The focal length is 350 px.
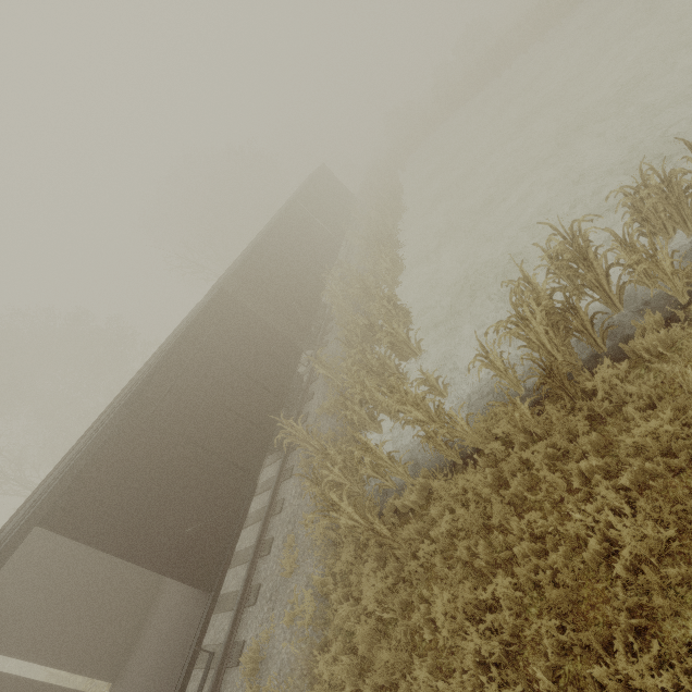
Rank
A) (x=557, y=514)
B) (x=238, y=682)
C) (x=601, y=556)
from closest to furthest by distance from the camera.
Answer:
(x=601, y=556)
(x=557, y=514)
(x=238, y=682)

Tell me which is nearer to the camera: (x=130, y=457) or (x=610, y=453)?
(x=610, y=453)

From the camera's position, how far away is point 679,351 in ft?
16.6

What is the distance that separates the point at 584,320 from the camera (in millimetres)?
5732

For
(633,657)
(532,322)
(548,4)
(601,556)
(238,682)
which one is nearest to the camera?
(633,657)

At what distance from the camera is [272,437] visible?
35.1ft

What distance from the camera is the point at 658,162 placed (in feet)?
27.4

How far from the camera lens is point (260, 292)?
13.2 metres

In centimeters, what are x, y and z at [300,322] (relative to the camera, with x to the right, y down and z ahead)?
(-182, -94, 1394)

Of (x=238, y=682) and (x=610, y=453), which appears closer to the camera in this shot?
(x=610, y=453)

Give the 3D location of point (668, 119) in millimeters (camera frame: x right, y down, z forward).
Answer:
(8480, -5977, 9189)

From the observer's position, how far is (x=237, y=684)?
6669mm

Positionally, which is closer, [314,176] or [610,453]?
[610,453]

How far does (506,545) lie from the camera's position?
525cm

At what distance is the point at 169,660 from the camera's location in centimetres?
661

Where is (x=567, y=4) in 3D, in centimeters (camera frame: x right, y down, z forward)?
(1305, -2016, 2063)

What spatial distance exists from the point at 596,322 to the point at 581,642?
510cm

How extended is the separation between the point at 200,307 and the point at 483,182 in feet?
45.0

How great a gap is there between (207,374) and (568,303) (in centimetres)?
857
